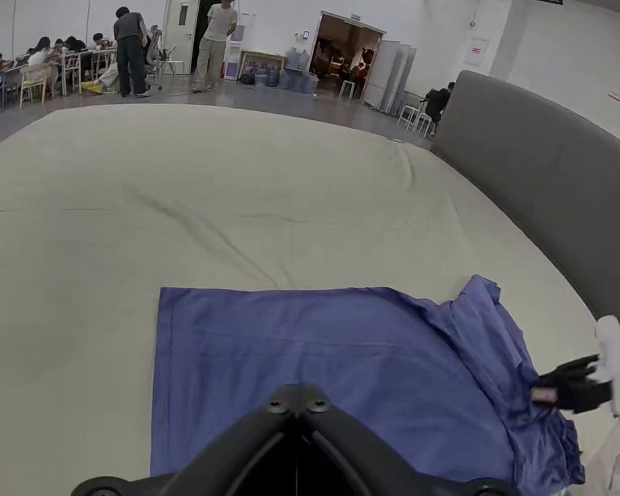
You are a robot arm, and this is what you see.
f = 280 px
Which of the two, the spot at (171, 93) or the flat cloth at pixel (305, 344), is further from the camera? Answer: The spot at (171, 93)
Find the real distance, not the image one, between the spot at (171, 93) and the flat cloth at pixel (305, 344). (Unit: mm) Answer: 4744 millimeters
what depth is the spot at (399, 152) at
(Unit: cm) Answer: 113.8 centimeters
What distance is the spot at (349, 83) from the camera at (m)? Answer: 6.715 meters
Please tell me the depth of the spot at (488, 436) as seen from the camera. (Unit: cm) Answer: 24.3 centimeters
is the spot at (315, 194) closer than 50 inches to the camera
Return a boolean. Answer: True
